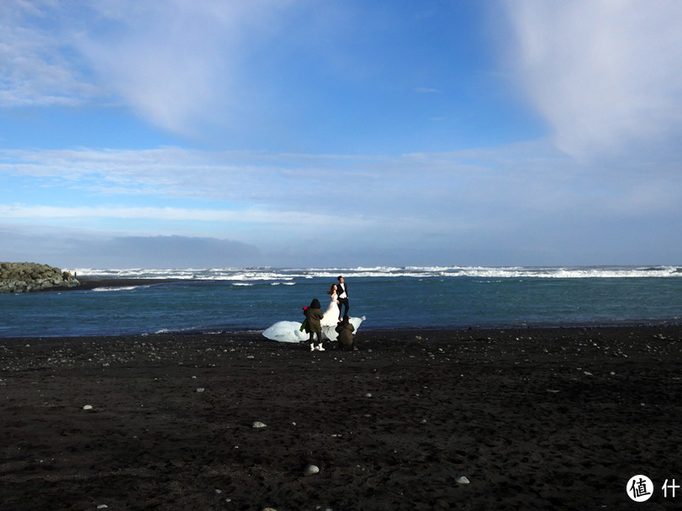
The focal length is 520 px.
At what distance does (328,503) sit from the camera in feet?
16.2

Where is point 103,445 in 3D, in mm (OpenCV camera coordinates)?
(-2970, 2375, 6414)

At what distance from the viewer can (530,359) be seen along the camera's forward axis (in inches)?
521

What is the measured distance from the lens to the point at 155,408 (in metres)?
8.24

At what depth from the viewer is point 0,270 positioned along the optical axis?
53.8m

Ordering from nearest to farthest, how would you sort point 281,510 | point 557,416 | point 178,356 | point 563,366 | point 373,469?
point 281,510 → point 373,469 → point 557,416 → point 563,366 → point 178,356

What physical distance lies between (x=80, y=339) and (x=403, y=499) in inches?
671

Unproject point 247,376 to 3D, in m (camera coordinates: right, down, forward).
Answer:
(-2.02, 2.61, 11.21)

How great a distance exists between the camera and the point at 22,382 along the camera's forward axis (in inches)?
405

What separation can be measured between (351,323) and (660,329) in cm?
1165

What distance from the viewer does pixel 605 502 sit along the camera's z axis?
5011 millimetres

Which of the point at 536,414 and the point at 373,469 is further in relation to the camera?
the point at 536,414

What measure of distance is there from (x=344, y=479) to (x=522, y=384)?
5.70 metres

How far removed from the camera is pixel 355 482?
17.7ft

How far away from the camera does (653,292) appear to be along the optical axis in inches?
1509

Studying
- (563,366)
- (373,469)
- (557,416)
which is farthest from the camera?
(563,366)

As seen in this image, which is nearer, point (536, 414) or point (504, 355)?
point (536, 414)

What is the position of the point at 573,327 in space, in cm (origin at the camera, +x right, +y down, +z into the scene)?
(909, 283, 2107)

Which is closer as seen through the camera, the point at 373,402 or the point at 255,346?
the point at 373,402

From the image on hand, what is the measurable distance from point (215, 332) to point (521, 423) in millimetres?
15344

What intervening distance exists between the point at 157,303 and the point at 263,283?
27.7 m

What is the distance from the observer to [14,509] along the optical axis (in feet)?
15.1

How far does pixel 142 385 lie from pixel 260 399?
110 inches
